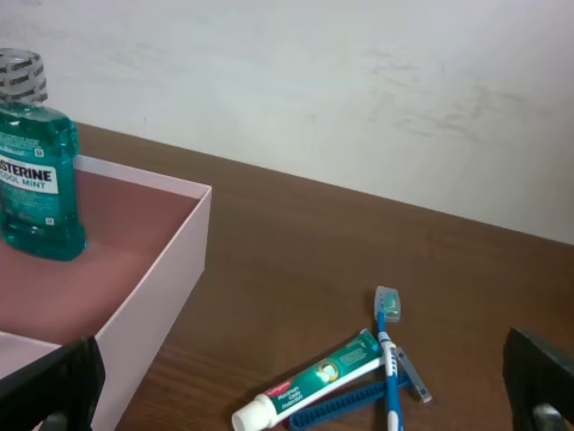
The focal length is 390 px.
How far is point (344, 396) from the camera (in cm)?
27.8
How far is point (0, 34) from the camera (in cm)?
61.8
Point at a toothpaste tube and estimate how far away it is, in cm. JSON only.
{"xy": [356, 359], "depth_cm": 30.7}
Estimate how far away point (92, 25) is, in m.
0.59
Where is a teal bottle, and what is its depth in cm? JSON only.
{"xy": [26, 132], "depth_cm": 29.2}
